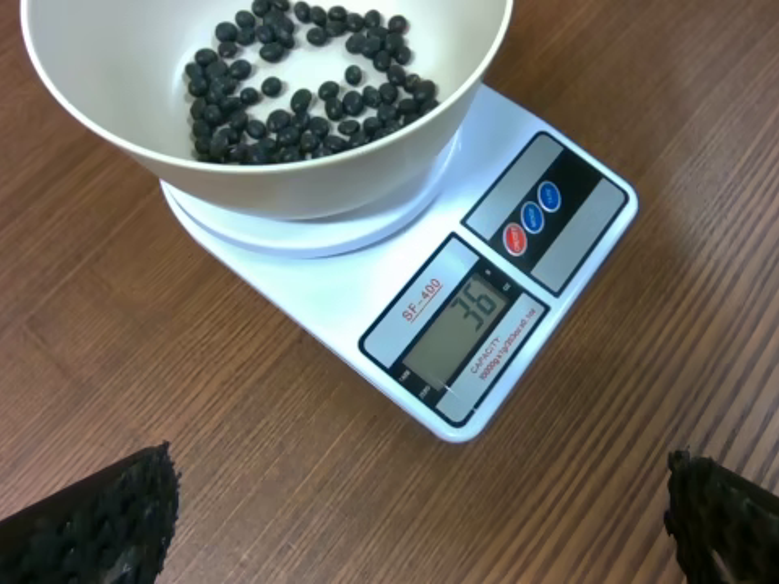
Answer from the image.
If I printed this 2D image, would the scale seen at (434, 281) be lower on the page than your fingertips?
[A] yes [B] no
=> [B] no
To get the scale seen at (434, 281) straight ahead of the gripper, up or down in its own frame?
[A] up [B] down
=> [B] down
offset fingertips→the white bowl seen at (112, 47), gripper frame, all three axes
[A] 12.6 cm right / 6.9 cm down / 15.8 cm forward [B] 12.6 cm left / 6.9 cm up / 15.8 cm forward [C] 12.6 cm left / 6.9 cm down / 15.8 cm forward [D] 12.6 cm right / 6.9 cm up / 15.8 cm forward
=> [B] 12.6 cm left / 6.9 cm up / 15.8 cm forward
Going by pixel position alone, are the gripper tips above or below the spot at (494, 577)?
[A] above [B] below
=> [A] above
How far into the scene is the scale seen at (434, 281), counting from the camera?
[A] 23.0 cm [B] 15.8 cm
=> [A] 23.0 cm
